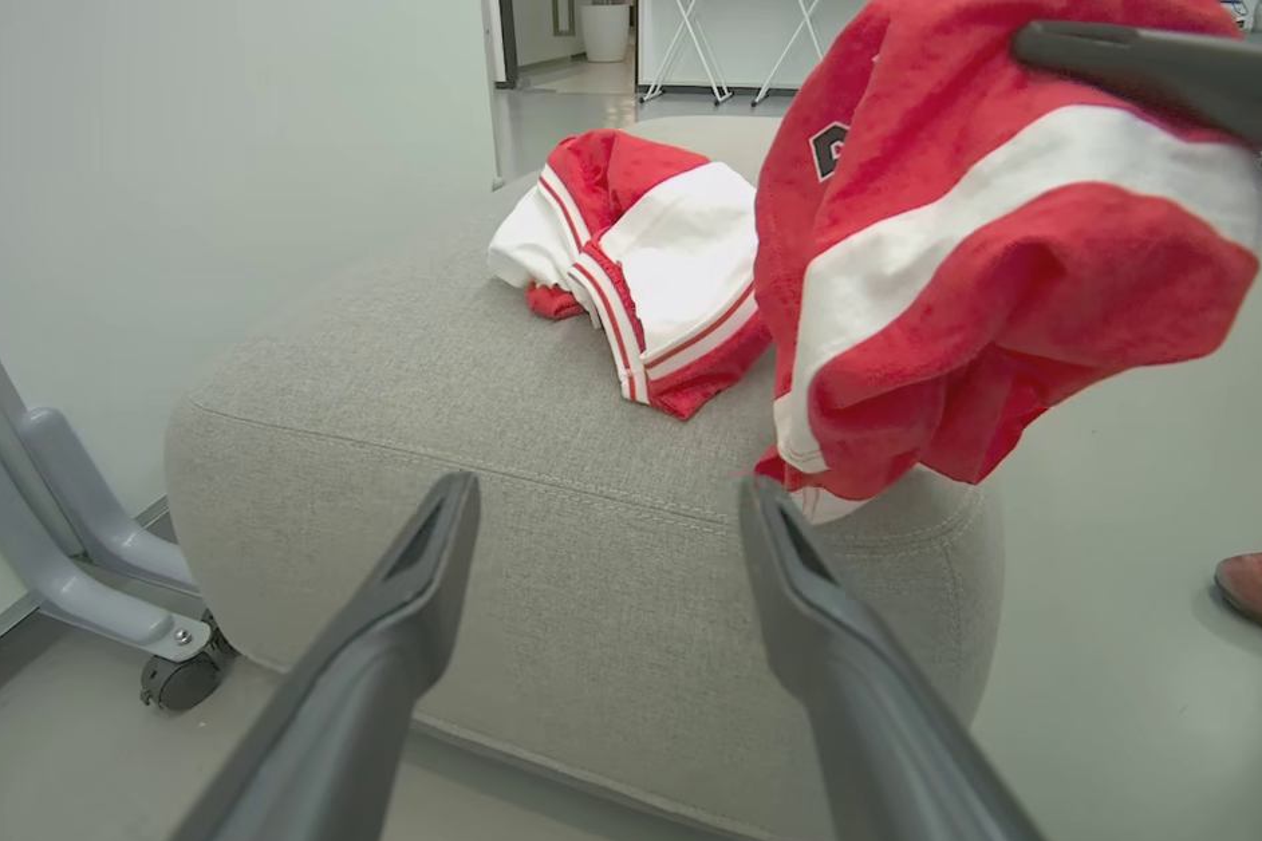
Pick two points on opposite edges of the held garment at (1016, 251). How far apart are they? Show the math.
Actual span ~ 14.3 cm
Edges: (757, 251), (1254, 251)
Span in the image = 1254 - 757 = 497 px
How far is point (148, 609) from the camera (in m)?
0.609
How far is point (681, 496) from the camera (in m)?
0.332
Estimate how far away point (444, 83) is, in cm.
108.6
